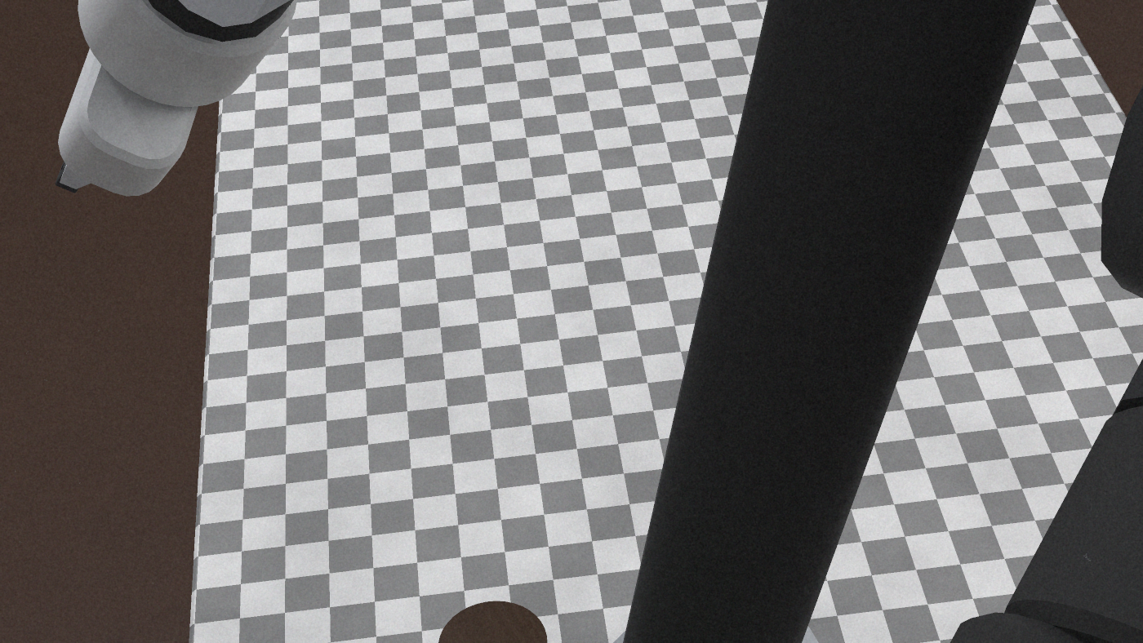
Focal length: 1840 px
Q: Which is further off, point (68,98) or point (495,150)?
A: Point (68,98).
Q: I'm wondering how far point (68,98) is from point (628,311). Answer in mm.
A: 1688 mm.
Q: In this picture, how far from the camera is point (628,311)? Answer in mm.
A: 1063 mm.
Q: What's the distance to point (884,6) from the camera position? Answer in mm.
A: 410 mm.
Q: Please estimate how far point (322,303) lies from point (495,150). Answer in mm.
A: 176 mm.
